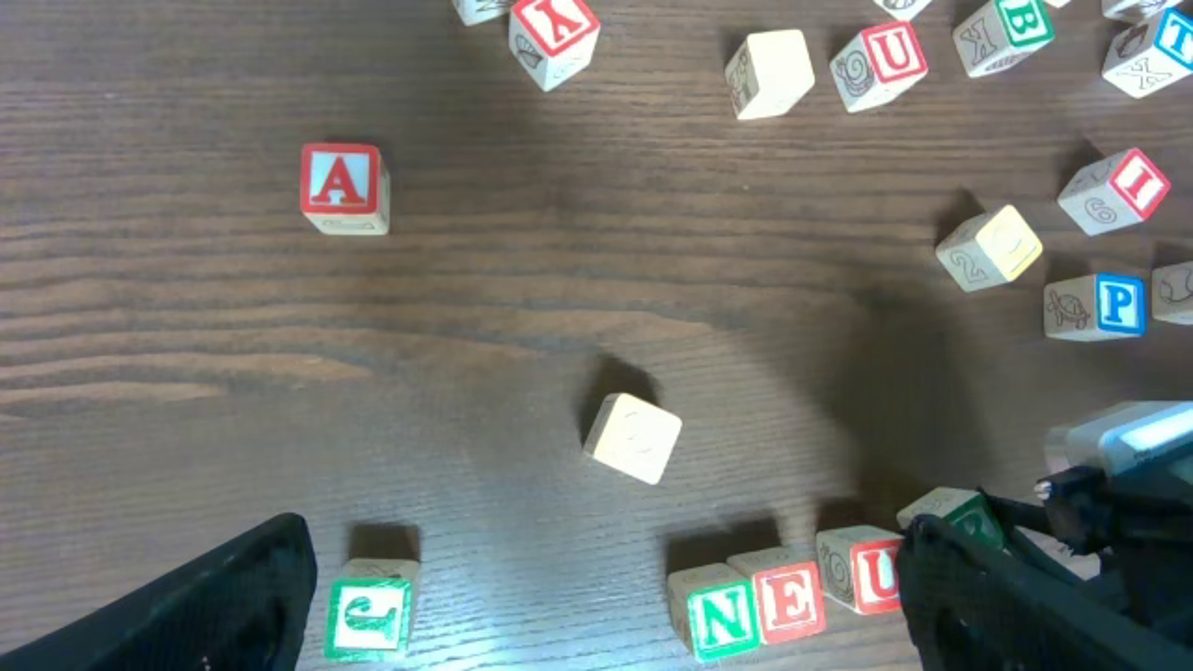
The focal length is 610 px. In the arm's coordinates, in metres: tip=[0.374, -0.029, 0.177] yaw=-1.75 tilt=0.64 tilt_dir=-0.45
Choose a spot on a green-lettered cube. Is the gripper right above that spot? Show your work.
Green-lettered cube: pixel (375, 589)
Where the gripper would land: (518, 471)
Offset right in the picture: about -0.055 m
Offset up in the picture: about -0.043 m
Picture right, in the arm's axes = (cos(yaw), sin(yaw)) = (cos(-1.75), sin(-1.75)) = (-0.178, -0.984)
Picture up, in the arm's axes = (-sin(yaw), cos(yaw)) = (0.984, -0.178)
Move = offset right * picture right + offset up * picture up = -0.055 * (-0.178, -0.984) + (-0.043) * (0.984, -0.178) = (-0.033, 0.062) m
Goal = tip + move = (0.374, -0.029) + (-0.033, 0.062) = (0.341, 0.033) m
Length of the move = sqrt((-0.033)^2 + 0.062^2) = 0.070 m
Lined up (within 0.02 m)? 0.070 >= 0.02, so no
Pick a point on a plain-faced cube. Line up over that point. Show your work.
Plain-faced cube: pixel (992, 248)
Where the gripper would land: (518, 471)
Offset right in the picture: about 0.228 m
Offset up in the picture: about 0.109 m
Picture right, in the arm's axes = (cos(yaw), sin(yaw)) = (cos(-1.75), sin(-1.75)) = (-0.178, -0.984)
Picture up, in the arm's axes = (-sin(yaw), cos(yaw)) = (0.984, -0.178)
Move = offset right * picture right + offset up * picture up = 0.228 * (-0.178, -0.984) + 0.109 * (0.984, -0.178) = (0.067, -0.244) m
Goal = tip + move = (0.374, -0.029) + (0.067, -0.244) = (0.441, -0.273) m
Length of the move = sqrt(0.067^2 + (-0.244)^2) = 0.253 m
Lined up before moving (within 0.02 m)? 0.253 >= 0.02, so no
